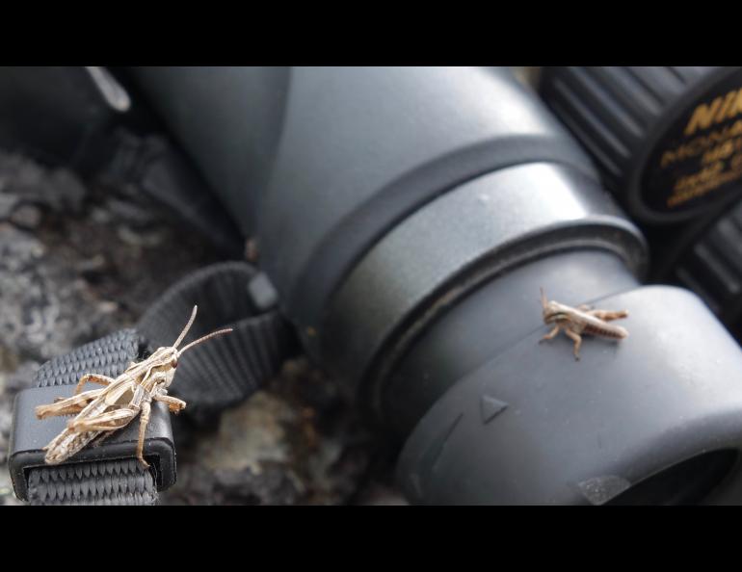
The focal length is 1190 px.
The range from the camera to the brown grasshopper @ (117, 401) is 12.9 cm.
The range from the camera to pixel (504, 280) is 16.7 cm.
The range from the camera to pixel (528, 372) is 15.6 cm.
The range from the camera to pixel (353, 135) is 17.3 cm.
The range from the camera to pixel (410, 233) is 16.8 cm.
